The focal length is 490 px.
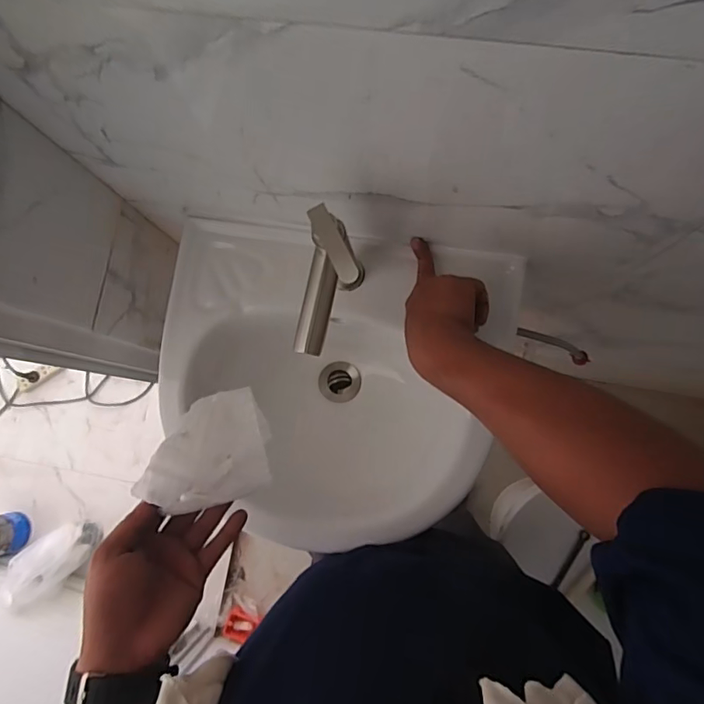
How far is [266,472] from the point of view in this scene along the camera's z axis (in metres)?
0.43

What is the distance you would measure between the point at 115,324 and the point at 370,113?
16.10 inches

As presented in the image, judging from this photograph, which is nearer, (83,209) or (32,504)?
(83,209)

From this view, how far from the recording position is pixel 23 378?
154.1 cm

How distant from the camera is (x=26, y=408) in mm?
1578

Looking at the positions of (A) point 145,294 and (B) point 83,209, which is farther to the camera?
(A) point 145,294

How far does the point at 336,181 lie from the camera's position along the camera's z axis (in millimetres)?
540

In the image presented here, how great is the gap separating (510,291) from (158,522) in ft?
1.42

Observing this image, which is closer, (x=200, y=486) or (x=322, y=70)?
(x=200, y=486)

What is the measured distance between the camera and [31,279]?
488mm

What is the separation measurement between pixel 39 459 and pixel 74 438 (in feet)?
0.48

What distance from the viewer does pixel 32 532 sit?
1.50 meters

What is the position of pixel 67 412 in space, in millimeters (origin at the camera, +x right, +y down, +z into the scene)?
(-912, 196, 1571)

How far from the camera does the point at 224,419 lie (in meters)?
0.42

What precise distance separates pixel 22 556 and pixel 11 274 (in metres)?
1.22

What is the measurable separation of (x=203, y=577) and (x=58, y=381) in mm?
1428

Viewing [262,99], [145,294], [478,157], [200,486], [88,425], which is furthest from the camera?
[88,425]

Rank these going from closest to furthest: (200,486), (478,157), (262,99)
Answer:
(200,486), (262,99), (478,157)

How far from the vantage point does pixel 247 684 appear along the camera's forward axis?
0.32m

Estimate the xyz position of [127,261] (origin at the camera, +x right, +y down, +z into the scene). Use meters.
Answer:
(-0.291, -0.118, 0.636)

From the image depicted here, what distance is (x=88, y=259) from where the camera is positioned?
1.844 feet

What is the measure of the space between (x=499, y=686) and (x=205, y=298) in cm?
49.5

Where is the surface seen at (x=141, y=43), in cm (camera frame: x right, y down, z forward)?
(-13.5, -19.7, 31.3)
